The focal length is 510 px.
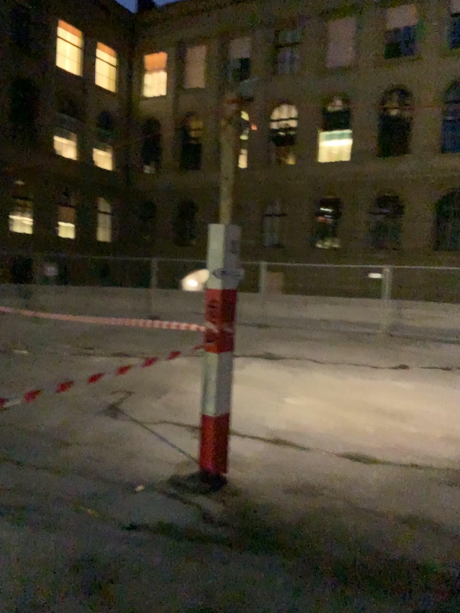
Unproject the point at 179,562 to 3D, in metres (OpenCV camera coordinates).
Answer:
(-0.28, 1.47, 2.86)

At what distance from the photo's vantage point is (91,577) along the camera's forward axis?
2688 mm

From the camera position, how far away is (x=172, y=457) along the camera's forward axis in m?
4.51

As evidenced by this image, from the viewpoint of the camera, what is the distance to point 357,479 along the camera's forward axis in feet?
13.7

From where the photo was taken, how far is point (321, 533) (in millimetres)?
3230

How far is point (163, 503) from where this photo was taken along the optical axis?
355cm

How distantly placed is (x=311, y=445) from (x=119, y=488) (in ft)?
6.16

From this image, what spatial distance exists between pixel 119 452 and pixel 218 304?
167 centimetres

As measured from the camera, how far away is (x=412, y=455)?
458cm

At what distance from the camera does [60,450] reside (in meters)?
4.56

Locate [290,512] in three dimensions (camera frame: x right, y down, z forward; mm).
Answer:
(426, 1491, 3598)

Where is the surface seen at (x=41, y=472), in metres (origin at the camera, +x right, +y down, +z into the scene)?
(-1.50, 1.37, 4.08)

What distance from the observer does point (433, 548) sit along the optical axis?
124 inches

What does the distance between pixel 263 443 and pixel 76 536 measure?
2.13 metres

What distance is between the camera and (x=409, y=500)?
12.5ft
